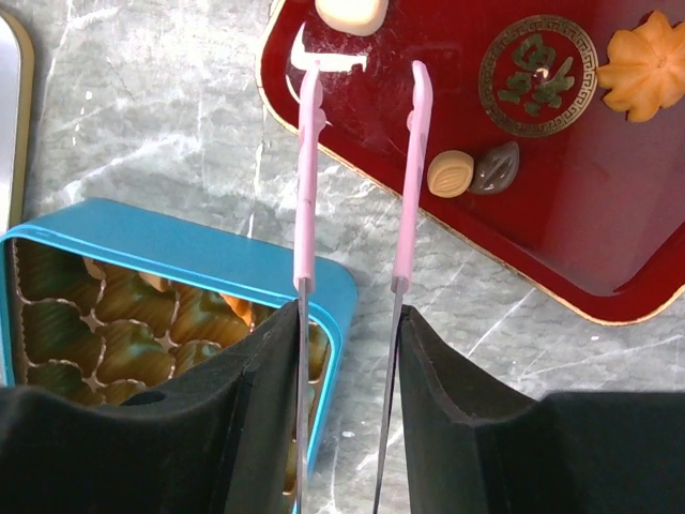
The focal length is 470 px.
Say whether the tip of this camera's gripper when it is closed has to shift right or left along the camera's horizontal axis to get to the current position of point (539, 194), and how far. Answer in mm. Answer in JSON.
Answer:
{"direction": "right", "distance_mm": 101}

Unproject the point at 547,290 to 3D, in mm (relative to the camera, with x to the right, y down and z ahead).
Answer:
(106, 17, 234)

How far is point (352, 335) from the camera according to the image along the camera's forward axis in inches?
11.46

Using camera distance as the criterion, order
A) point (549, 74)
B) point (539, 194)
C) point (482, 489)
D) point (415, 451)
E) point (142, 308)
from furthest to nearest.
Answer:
point (142, 308)
point (539, 194)
point (549, 74)
point (415, 451)
point (482, 489)

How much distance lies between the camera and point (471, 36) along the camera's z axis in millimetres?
215

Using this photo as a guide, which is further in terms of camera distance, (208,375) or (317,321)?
(317,321)

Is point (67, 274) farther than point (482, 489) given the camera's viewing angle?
Yes

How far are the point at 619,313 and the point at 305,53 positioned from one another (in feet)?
0.69

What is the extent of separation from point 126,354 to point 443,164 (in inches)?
8.76

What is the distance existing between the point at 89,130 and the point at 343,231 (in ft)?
0.51

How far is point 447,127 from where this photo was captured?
0.23m

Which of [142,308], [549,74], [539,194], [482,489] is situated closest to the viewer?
[482,489]

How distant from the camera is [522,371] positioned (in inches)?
10.98

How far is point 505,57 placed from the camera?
0.22 metres

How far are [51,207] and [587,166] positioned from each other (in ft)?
1.02

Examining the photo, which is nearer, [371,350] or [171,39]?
[171,39]

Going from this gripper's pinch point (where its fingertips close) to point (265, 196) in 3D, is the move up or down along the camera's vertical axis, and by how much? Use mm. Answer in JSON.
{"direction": "up", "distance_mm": 52}

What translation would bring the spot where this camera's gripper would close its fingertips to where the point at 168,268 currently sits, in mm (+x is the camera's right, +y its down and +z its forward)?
(-87, -12, 82)

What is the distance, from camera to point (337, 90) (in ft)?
0.77

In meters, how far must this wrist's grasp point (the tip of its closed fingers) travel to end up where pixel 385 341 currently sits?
0.14

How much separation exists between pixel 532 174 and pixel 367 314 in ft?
0.41

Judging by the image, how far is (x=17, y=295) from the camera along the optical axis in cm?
25.9

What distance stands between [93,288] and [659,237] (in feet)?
1.04

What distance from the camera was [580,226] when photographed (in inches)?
9.38

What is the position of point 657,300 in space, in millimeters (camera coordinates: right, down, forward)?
(163, 22, 230)

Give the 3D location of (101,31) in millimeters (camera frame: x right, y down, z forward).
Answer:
(-127, -119, 249)

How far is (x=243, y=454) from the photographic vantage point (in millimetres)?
77
